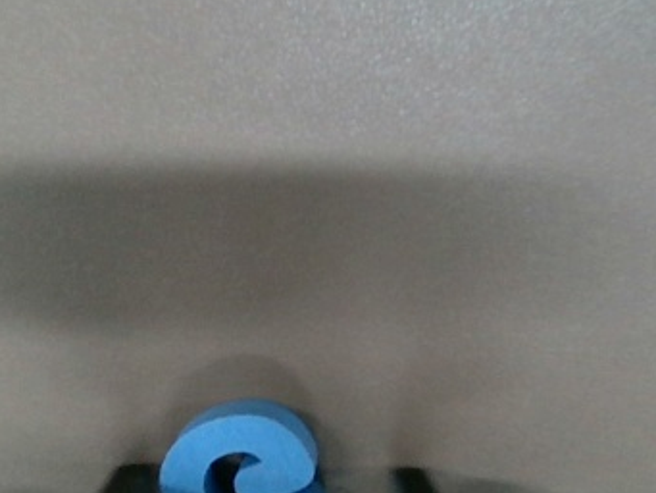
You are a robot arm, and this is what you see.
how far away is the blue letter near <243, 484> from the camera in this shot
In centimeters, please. 14.7 centimeters
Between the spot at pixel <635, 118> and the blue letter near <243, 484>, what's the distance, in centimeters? 10.3 centimeters
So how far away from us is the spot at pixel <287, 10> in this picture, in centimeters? 13.7 centimeters
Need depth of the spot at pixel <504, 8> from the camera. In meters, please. 0.136 meters
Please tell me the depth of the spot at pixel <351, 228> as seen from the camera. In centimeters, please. 14.5 centimeters
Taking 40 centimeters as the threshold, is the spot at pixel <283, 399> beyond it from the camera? No
